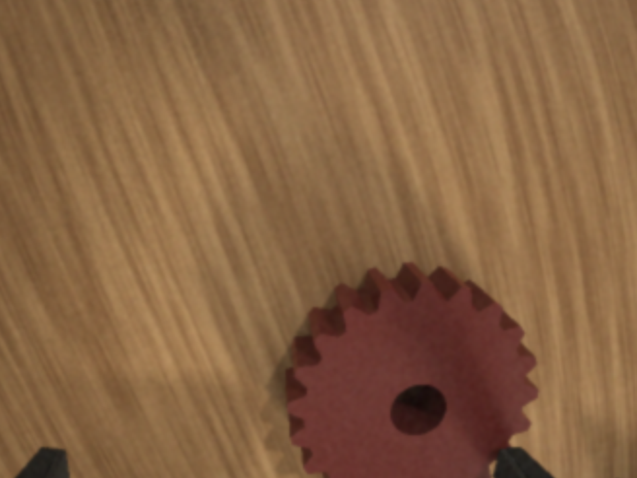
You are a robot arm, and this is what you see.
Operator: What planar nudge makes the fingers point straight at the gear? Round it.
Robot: Translate 2cm right and 2cm up.
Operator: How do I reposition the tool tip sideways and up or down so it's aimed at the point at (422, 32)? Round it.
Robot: Needs 2cm right and 8cm up to point at the point at (422, 32).
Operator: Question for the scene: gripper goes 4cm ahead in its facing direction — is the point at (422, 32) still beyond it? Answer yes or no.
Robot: No
